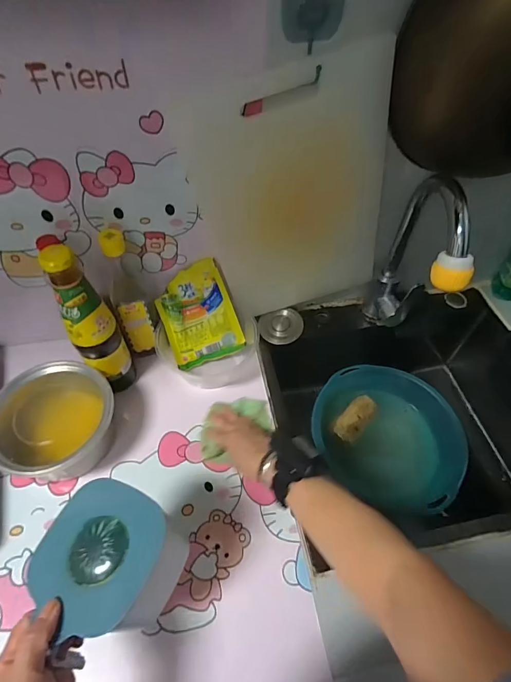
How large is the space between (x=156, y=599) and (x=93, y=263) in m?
0.461

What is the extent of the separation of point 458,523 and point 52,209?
0.817 m

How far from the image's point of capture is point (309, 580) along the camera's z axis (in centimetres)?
47.3

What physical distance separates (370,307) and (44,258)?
21.41 inches

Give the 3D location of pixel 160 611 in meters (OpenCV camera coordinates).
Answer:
(-0.113, 0.323, 0.448)

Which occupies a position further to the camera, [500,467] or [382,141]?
[500,467]

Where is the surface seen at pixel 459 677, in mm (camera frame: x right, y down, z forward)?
(128, 210, 235)

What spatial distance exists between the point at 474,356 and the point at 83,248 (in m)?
0.772

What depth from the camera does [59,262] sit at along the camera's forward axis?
0.429m

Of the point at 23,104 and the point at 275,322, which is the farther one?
the point at 275,322

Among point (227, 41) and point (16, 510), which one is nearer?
point (227, 41)

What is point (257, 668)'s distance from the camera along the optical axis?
16.80 inches

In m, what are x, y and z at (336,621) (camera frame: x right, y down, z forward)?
(0.097, 0.333, 0.445)

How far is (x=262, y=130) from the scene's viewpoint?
46.0cm

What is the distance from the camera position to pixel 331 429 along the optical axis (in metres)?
0.726

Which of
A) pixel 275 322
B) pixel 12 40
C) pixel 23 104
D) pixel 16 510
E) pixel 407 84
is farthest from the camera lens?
pixel 275 322

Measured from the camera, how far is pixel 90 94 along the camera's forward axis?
15.73 inches

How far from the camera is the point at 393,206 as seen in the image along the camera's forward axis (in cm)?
61.2

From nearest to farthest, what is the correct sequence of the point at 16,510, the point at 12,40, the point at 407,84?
the point at 12,40, the point at 407,84, the point at 16,510

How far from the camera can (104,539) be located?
336 mm

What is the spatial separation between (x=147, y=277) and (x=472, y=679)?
563mm

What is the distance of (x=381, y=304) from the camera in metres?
0.674

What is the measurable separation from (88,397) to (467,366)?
755mm
